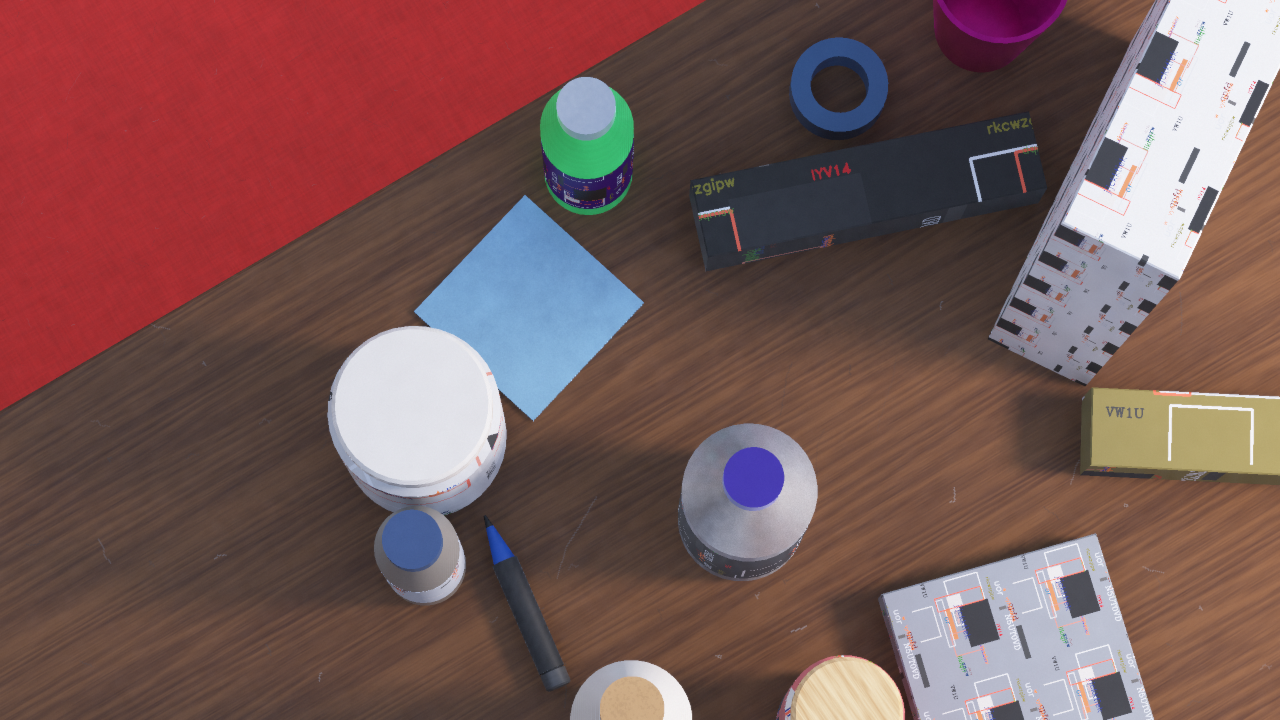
Input: Give me the depth of the jar @ [418, 420]. I need it in feet. Answer in JSON.
Output: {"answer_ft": 5.2}
Input: Give me the depth of the point at [1204, 25]. I need it in feet. Answer in JSON.
Output: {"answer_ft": 4.7}
Input: Give me the depth of the point at [377, 444]. I need it in feet. Answer in JSON.
Output: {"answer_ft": 5.2}
Input: Give me the depth of the point at [464, 126]. I need it in feet. Answer in JSON.
Output: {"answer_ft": 8.5}
Input: Give me the depth of the bottle @ [420, 555]. I need it in feet. Answer in JSON.
Output: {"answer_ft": 5.1}
Input: Give me the depth of the tile @ [531, 306]. I need it in feet. Answer in JSON.
Output: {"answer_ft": 5.6}
Input: depth of the point at [132, 146]
I need it in feet. Answer in JSON.
Output: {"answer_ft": 8.5}
Input: What's farther from the viewpoint: the point at [569, 68] or the point at [829, 652]? Answer in JSON.
Output: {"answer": "point at [569, 68]"}
